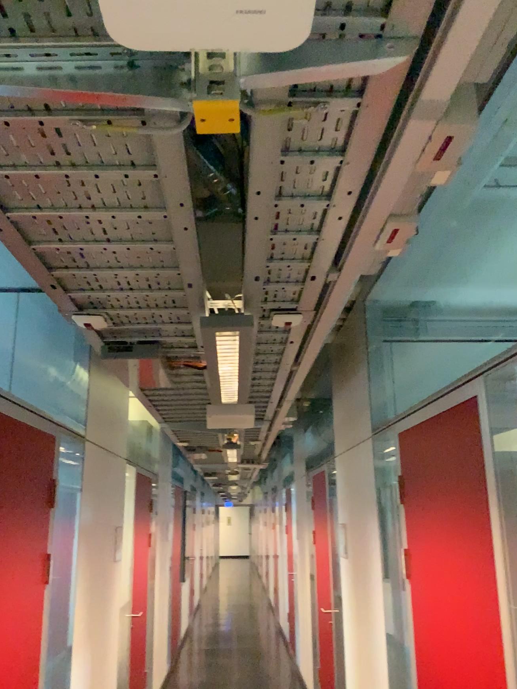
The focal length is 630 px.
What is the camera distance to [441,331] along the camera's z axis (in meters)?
4.38

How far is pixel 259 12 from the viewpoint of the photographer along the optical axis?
637 mm

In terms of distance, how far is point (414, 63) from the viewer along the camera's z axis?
0.84 metres

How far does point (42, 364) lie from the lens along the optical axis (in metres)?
3.40

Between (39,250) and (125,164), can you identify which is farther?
(39,250)

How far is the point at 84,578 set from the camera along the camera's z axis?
312 centimetres

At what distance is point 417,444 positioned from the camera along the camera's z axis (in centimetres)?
258

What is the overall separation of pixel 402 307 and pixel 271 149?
121 inches

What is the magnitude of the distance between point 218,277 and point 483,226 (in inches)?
60.5

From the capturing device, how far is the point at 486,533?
6.01 ft

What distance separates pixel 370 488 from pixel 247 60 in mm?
3052

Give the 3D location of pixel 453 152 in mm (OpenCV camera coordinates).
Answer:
(312, -307, 1012)

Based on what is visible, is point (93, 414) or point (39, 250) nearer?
point (39, 250)

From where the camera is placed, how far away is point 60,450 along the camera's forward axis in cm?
272

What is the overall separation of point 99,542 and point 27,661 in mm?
1139

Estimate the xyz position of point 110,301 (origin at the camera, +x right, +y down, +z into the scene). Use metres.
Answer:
(-0.40, -0.12, 1.71)

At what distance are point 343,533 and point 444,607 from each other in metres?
1.88

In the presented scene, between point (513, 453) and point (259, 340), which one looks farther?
point (259, 340)

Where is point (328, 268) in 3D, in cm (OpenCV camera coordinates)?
(17, -18, 152)

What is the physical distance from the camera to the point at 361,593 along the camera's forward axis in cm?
361

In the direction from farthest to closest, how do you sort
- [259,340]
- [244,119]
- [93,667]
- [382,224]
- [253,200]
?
[93,667] > [259,340] > [382,224] > [253,200] > [244,119]

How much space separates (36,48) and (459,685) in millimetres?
2135

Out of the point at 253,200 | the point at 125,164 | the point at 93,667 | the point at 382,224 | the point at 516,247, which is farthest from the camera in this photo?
the point at 516,247
